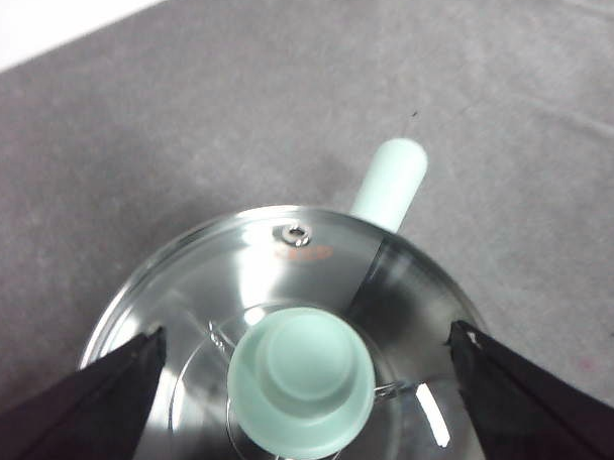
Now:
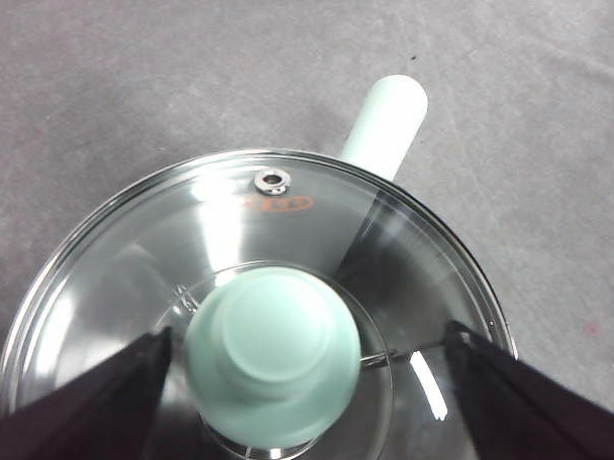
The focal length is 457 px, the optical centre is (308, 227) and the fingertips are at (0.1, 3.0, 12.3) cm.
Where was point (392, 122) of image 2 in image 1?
[396, 181]
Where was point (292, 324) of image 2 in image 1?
[322, 354]
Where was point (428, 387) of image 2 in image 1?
[431, 414]
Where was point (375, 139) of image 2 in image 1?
[382, 195]
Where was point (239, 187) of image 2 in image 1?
[269, 239]
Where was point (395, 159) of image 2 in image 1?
[399, 213]
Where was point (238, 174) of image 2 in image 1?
[268, 228]
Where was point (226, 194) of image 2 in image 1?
[257, 244]
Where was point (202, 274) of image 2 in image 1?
[232, 312]
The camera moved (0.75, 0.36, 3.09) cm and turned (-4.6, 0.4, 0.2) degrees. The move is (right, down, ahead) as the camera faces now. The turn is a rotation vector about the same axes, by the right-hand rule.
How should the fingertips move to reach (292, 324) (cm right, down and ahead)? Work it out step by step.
In image 1: (322, 354)
Lens distortion: small
Corrected for the turn = (322, 354) rotated by (4.6, -0.4, -0.2) degrees = (319, 315)
Shift in x = 319 - 292 = 27 px
Pixels from centre = 319 - 308 = 11 px
Depth = (focal length * move right - pixels from centre * move ahead) / shift = (457 * 0.75 - 11 * 3.09) / 27 = (342.75 - 33.99) / 27 = 308.76 / 27 = 11.4 cm
Right of the camera = (x - centre x) * depth / focal length = (292 - 308) * 11.4 / 457 = -0.4 cm
Down from the camera = (y - centre y) * depth / focal length = (324 - 227) * 11.4 / 457 = 2.4 cm
From the fingertips = (right, down, depth) - fingertips = (-0.4, 2.4, 11.4) - (0.1, 3.0, 12.3) = (-0.5, -0.6, -0.9) cm
Between the fingers? yes
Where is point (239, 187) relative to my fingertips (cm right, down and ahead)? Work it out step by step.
In image 1: (269, 239)
Lens distortion: small
Corrected for the turn = (269, 239) rotated by (4.6, -0.4, -0.2) degrees = (266, 202)
Shift in x = 266 - 239 = 27 px
Pixels from centre = 266 - 308 = -42 px
Depth = (focal length * move right - pixels from centre * move ahead) / shift = (457 * 0.75 - (-42) * 3.09) / 27 = (342.75 - (-129.78)) / 27 = 472.53 / 27 = 17.5 cm
Right of the camera = (x - centre x) * depth / focal length = (239 - 308) * 17.5 / 457 = -2.6 cm
Down from the camera = (y - centre y) * depth / focal length = (187 - 227) * 17.5 / 457 = -1.5 cm
From the fingertips = (right, down, depth) - fingertips = (-2.6, -1.5, 17.5) - (0.1, 3.0, 12.3) = (-2.7, -4.5, 5.2) cm
Between the fingers? no
